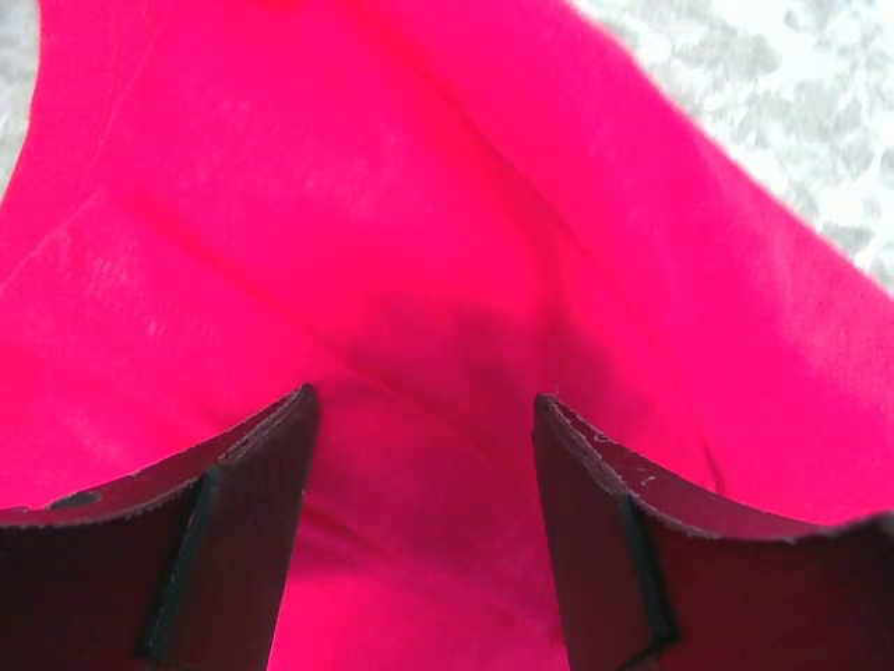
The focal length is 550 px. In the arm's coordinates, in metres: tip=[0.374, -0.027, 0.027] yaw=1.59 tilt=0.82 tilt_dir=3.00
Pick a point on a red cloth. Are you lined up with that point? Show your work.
Red cloth: at (439, 213)
Spot straight below the gripper: (419, 397)
Error right in the image ≈ 0.005 m
Error up in the image ≈ 0.053 m
Image right, in the arm's axes = (cos(yaw), sin(yaw)) = (cos(1.59), sin(1.59)) = (-0.019, 1.000)
Image up, in the arm's axes = (-sin(yaw), cos(yaw)) = (-1.000, -0.019)
Move = error right * image right + error up * image up = 0.005 * (-0.019, 1.000) + 0.053 * (-1.000, -0.019) = (-0.053, 0.004) m
Goal = tip + move = (0.374, -0.027) + (-0.053, 0.004) = (0.321, -0.023) m
Length of the move = sqrt((-0.053)^2 + 0.004^2) = 0.053 m
Lined up (within 0.02 m)? 0.053 >= 0.02, so no
